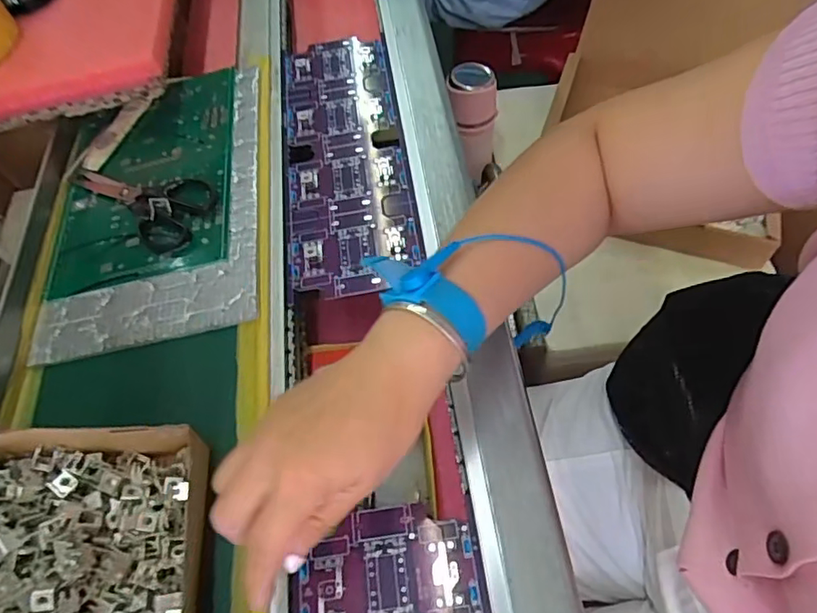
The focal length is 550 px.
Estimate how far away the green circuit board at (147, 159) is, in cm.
49.7
